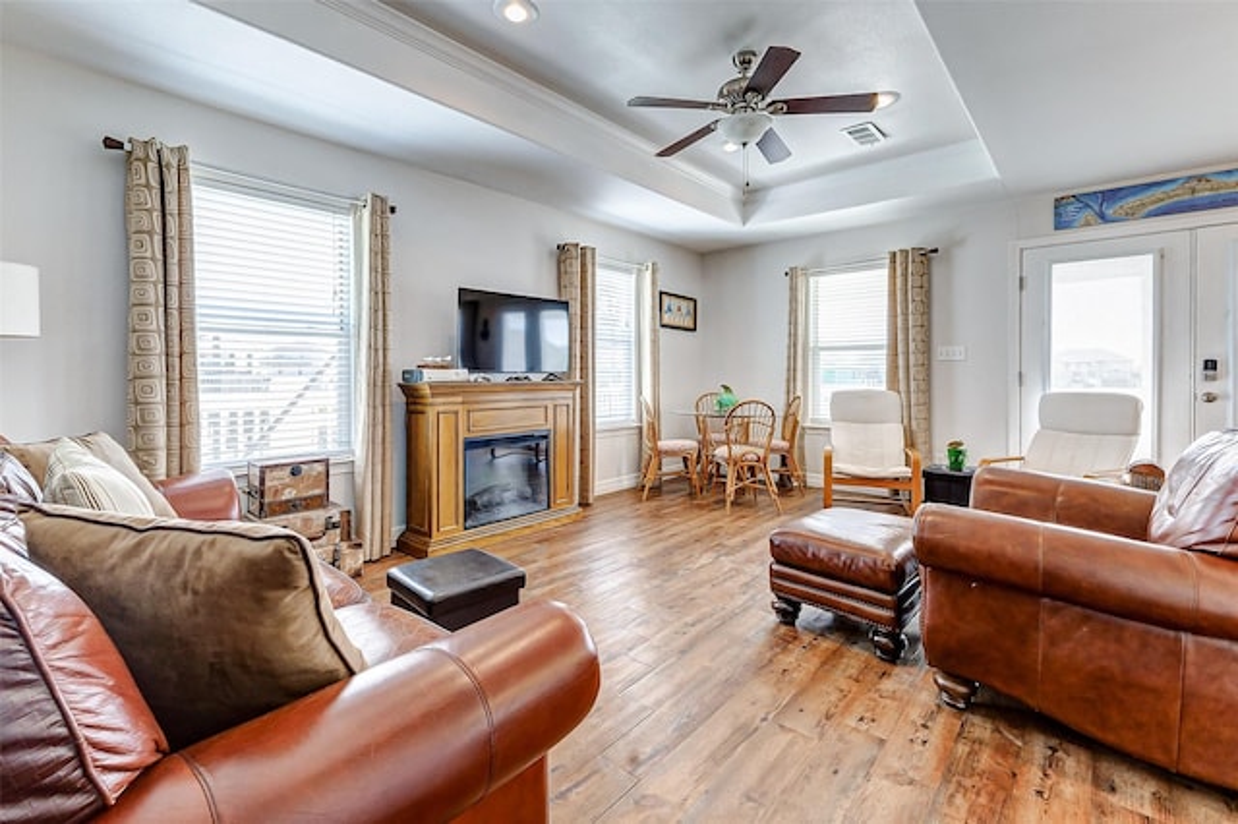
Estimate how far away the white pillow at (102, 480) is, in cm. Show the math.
Opposite edges: (43, 488), (153, 511)
Actual span ~ 25.2 cm
Apparent span = sqrt((153 - 43)**2 + (511 - 488)**2) = 112 px
Focal length ~ 580 px
Distance from the camera = focal length * actual span / apparent span = 580 * 25.2 / 112 = 130.5 cm
